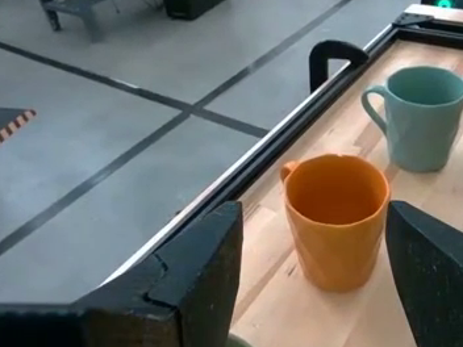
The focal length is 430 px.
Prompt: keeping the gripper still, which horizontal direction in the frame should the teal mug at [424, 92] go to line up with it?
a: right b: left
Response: b

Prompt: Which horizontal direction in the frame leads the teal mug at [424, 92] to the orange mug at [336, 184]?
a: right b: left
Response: b

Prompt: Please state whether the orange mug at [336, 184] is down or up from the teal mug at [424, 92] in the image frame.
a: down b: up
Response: a

